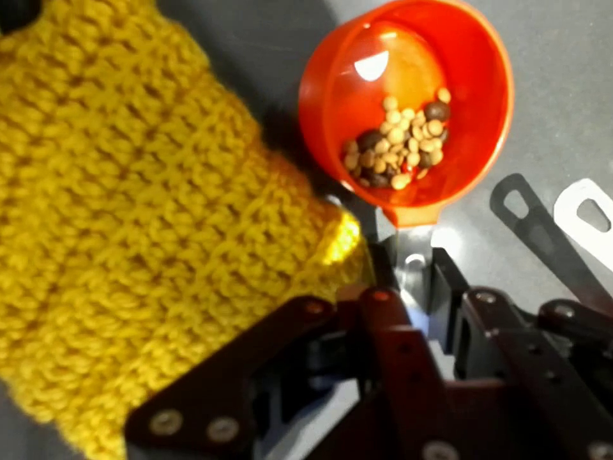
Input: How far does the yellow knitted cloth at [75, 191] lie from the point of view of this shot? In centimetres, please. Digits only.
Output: 13.5
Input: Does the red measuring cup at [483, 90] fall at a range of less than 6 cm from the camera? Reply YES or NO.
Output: NO
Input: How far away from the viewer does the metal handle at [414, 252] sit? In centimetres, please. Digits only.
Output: 15.1
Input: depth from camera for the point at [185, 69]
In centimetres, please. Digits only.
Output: 14.0
